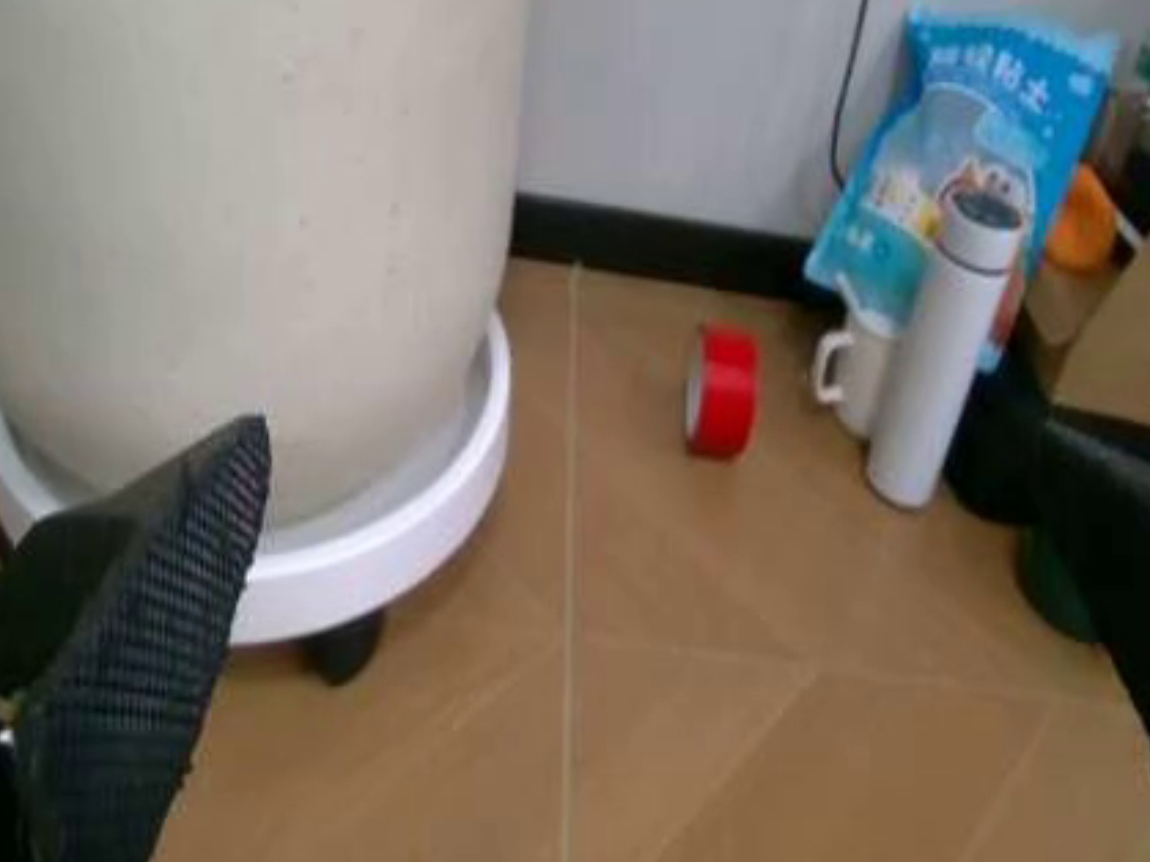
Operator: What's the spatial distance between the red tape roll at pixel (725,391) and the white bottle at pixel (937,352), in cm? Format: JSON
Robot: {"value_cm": 18.6}
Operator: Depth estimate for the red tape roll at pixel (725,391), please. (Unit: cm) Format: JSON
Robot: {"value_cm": 81.8}
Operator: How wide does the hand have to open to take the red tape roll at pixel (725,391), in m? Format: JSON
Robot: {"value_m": 0.062}
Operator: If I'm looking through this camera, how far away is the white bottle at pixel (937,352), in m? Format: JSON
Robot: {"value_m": 0.786}
